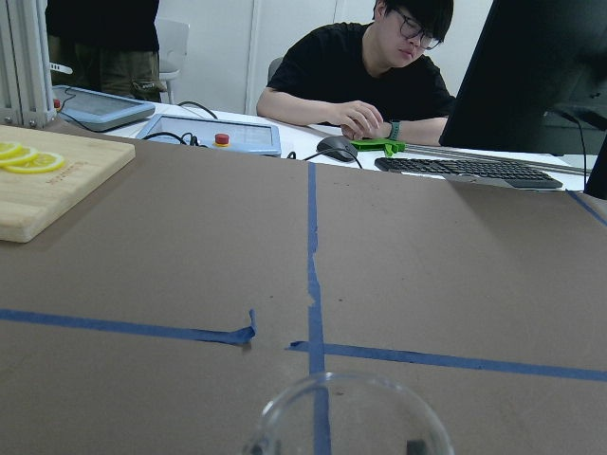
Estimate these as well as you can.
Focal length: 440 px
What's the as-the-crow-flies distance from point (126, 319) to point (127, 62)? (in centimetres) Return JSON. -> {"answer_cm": 146.8}
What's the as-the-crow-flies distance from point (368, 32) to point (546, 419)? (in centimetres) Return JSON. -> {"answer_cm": 114.5}
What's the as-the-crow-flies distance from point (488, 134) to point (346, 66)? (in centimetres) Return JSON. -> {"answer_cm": 64.0}
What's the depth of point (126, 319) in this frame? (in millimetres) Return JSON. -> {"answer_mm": 296}
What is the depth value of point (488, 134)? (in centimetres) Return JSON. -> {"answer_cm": 71.8}
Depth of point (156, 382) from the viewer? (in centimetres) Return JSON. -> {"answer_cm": 25.4}
